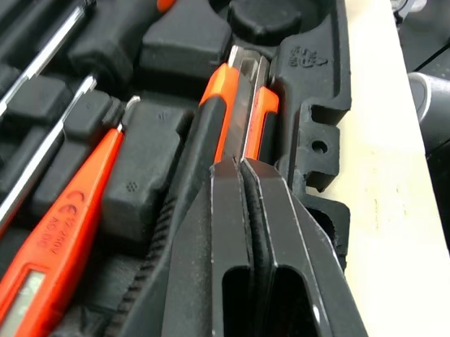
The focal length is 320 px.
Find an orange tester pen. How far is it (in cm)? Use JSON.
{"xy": [43, 254], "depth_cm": 8.8}
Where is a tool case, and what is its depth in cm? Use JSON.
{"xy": [318, 107], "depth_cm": 11.4}
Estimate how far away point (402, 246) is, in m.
0.13
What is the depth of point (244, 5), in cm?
16.3
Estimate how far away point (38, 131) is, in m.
0.12
